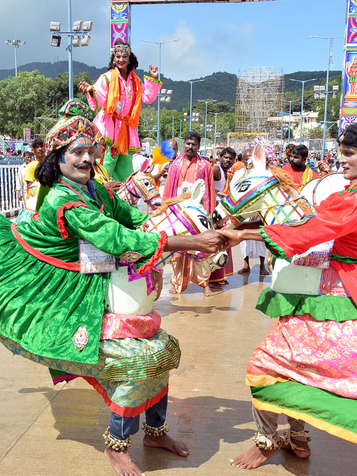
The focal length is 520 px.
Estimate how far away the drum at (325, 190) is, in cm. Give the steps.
Edges: (301, 196), (342, 172)
Physical size ~ 31.8 cm
Size in pixels = sqrt((342 - 301)**2 + (196 - 172)**2) = 48 px
Distance = focal length * physical size / size in pixels = 520 * 31.8 / 48 = 344.5 cm
